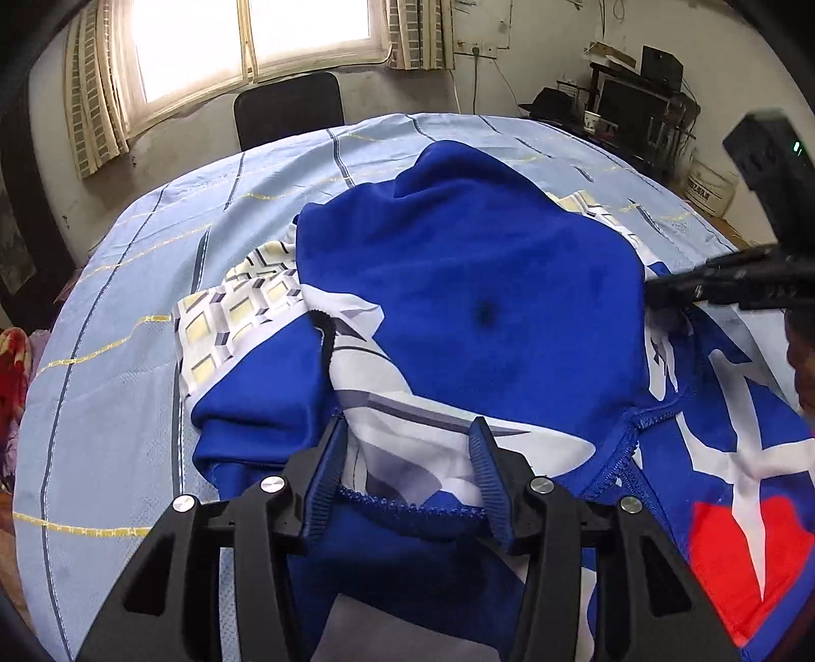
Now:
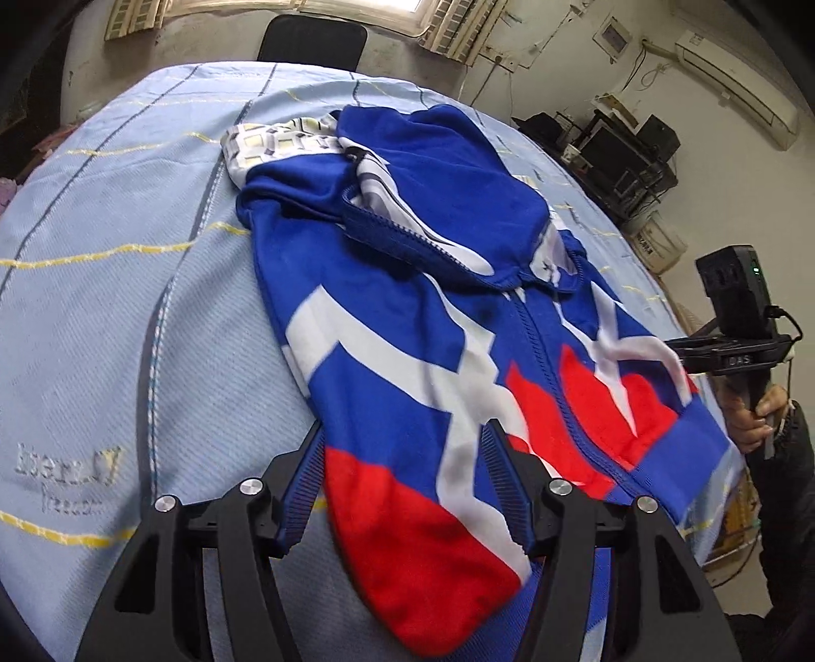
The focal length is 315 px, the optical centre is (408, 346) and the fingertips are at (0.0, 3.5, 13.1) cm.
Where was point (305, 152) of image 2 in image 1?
[267, 323]
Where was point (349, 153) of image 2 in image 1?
[317, 323]
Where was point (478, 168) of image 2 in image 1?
[522, 239]
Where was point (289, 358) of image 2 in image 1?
out of view
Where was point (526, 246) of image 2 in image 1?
[638, 363]
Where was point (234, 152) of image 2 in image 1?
[179, 358]
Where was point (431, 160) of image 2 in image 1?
[447, 263]
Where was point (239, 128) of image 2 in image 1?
[180, 308]
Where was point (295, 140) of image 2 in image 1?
[254, 297]
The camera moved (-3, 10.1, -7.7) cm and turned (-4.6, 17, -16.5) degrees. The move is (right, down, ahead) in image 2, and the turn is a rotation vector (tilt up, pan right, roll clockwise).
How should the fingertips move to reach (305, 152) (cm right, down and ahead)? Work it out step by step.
Same point in image 1: (267, 323)
Lens distortion: too large to triangulate
Depth ≈ 21.2 cm
Right of the camera ≈ -8.4 cm
Down from the camera ≈ -16.0 cm
Offset = (right, down, depth) - fingertips = (-8.4, -16.0, 21.2) - (0.0, 3.5, 13.1) = (-8.4, -19.5, 8.1) cm
Between the fingers? no
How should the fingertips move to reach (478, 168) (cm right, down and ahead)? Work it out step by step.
Same point in image 1: (522, 239)
Lens distortion: too large to triangulate
Depth ≈ 24.5 cm
Right of the camera ≈ 6.3 cm
Down from the camera ≈ -16.0 cm
Offset = (right, down, depth) - fingertips = (6.3, -16.0, 24.5) - (0.0, 3.5, 13.1) = (6.3, -19.5, 11.4) cm
Between the fingers? no
